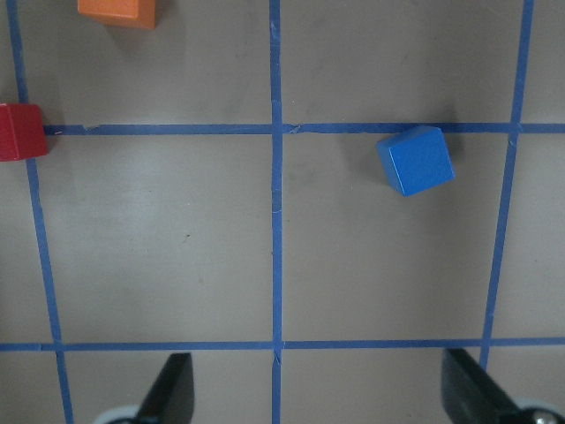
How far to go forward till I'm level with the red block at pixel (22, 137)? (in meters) 0.222 m
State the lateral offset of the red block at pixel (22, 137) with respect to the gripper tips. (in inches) 9.8 in left
